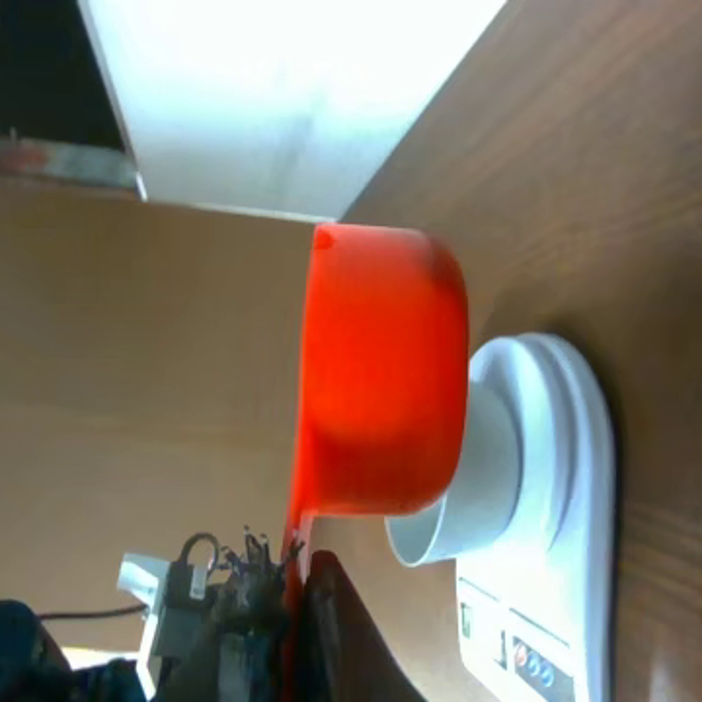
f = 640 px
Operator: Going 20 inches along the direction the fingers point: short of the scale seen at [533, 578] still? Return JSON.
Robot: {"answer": false}
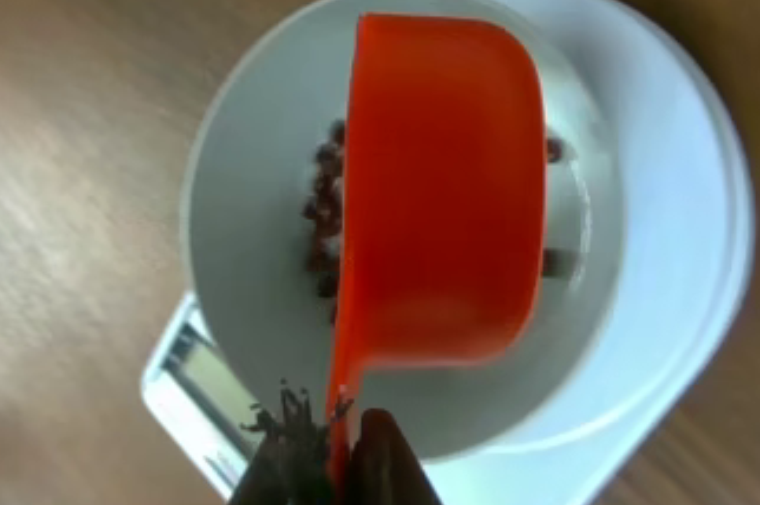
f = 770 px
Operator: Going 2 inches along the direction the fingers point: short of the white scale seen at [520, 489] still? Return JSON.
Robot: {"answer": true}
